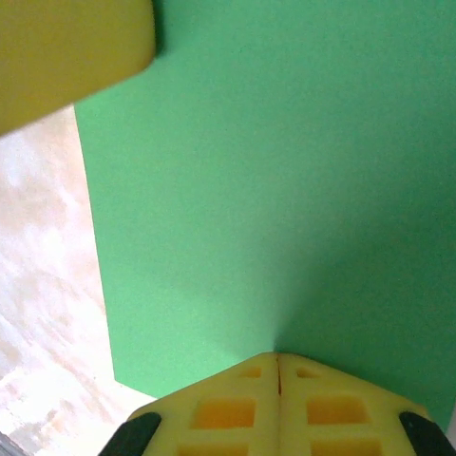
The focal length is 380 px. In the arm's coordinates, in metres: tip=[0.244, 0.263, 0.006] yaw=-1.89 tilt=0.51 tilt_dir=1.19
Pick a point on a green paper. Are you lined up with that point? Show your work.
Green paper: at (305, 176)
Where the gripper would land: (279, 372)
Error right in the picture ≈ 0.005 m
Error up in the picture ≈ 0.051 m
Picture right, in the arm's axes = (cos(yaw), sin(yaw)) = (cos(-1.89), sin(-1.89)) = (-0.314, -0.949)
Picture up, in the arm's axes = (-sin(yaw), cos(yaw)) = (0.949, -0.314)
Move = error right × picture right + error up × picture up = 0.005 × (-0.314, -0.949) + 0.051 × (0.949, -0.314) = (0.047, -0.021) m
Goal = tip + move = (0.244, 0.263) + (0.047, -0.021) = (0.291, 0.242) m
Distance to move = √(0.047² + (-0.021)²) = 0.051 m
Lined up (within 0.02 m)? 0.051 ≥ 0.02, so no
